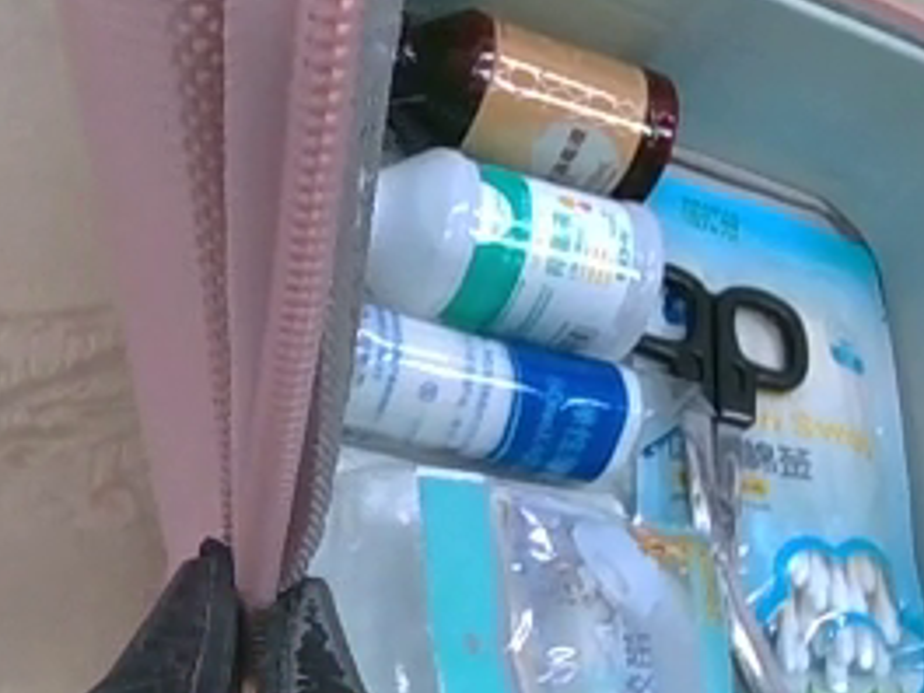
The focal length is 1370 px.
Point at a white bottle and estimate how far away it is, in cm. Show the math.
Location: (498, 253)
Endpoints: (491, 334), (537, 180)
Apparent size = sqrt((537 - 491)^2 + (334 - 180)^2) = 161 px
True size: about 4.2 cm
Depth = focal length * true size / apparent size = 1370 * 4.2 / 161 = 35.7 cm
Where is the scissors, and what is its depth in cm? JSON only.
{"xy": [708, 358], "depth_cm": 38.7}
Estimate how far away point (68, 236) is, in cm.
35.6
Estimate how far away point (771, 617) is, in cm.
36.0
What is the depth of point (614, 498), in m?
0.359
